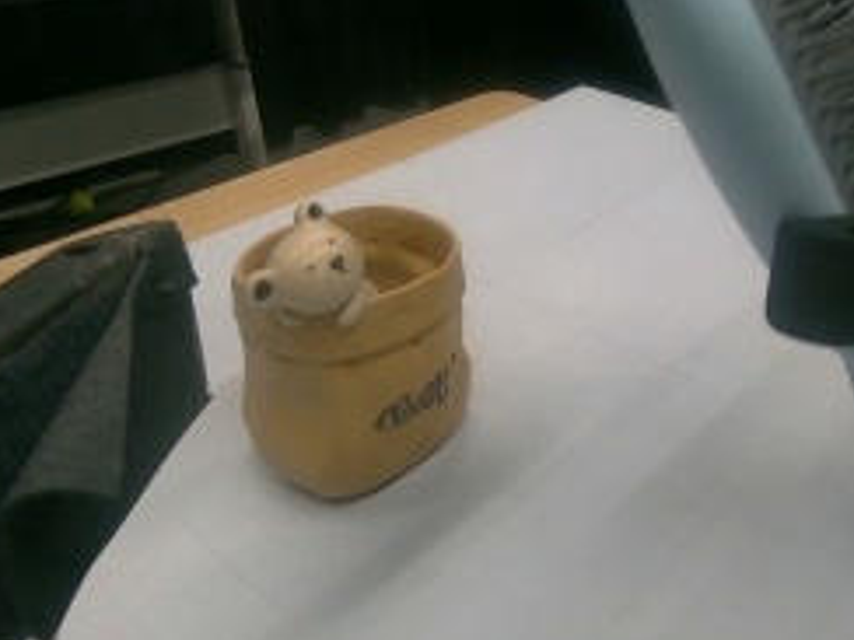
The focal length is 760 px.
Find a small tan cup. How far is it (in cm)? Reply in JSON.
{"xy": [362, 351], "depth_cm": 23.9}
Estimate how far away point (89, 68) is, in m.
1.541
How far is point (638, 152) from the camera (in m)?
0.539
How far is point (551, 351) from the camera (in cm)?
34.4
